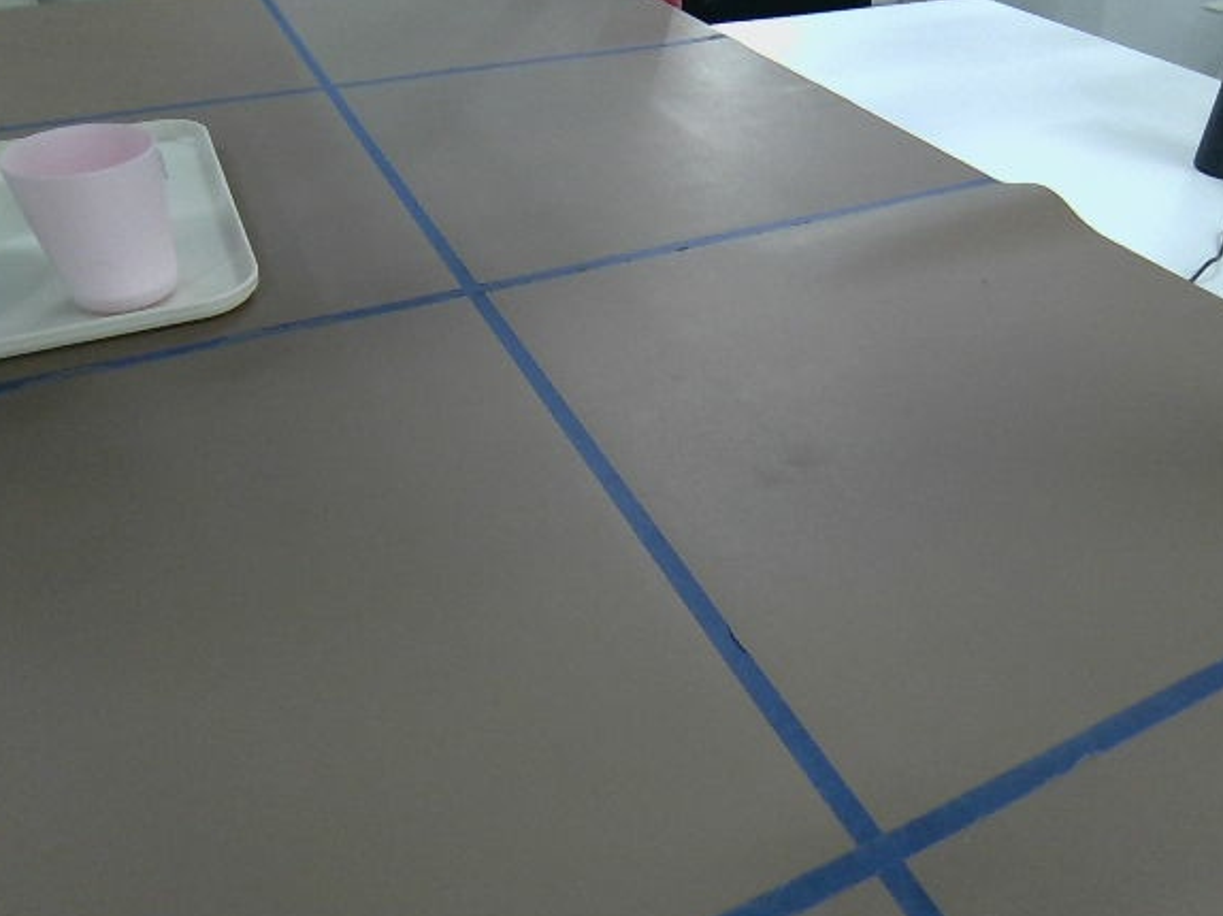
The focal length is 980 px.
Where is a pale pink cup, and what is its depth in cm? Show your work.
Pixel: (88, 184)
Edges: (63, 128), (150, 303)
Apparent size = sqrt((150 - 63)^2 + (303 - 128)^2) = 195 px
Actual size ≈ 10.2 cm
Depth = focal length * actual size / apparent size = 980 * 10.2 / 195 = 51.3 cm
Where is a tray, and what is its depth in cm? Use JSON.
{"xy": [22, 307], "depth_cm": 55.2}
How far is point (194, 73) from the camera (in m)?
0.881
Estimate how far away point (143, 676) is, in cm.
35.5
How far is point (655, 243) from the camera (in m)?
0.633
